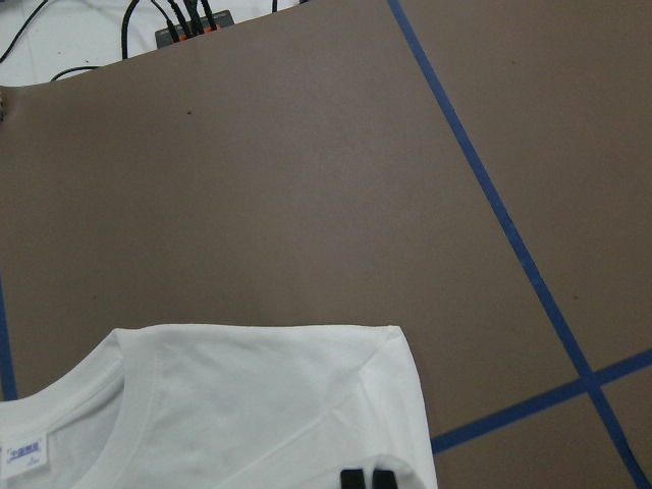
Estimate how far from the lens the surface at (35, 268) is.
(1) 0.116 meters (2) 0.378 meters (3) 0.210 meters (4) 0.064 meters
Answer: (2)
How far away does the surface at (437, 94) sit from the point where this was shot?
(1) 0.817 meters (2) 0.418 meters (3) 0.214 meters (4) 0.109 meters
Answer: (2)
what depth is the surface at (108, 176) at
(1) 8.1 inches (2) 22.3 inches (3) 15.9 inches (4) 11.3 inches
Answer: (3)
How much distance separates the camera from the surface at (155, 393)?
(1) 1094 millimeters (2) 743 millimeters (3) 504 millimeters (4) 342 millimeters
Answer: (4)
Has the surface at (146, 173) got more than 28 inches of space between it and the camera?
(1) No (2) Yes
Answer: (1)
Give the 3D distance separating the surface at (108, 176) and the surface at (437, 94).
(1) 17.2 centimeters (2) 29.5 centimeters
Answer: (2)
